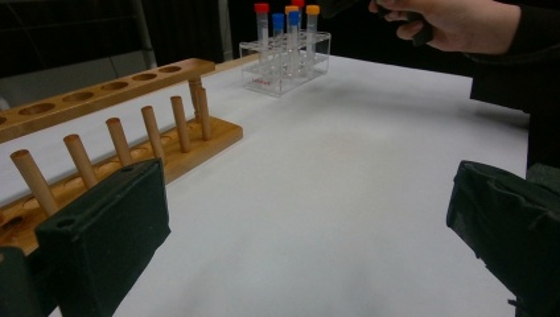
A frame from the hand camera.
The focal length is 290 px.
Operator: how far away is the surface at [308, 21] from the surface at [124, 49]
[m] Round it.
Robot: 1.6 m
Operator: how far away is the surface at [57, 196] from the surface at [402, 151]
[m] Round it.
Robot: 0.3 m
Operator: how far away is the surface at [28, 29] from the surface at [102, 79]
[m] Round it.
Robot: 0.4 m
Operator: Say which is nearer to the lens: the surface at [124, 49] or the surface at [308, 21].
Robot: The surface at [308, 21]
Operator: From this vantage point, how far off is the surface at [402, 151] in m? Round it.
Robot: 0.3 m
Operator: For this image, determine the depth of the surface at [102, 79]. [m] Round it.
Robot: 1.6 m
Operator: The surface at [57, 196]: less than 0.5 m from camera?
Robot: Yep
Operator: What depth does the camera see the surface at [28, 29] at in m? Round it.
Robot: 1.4 m
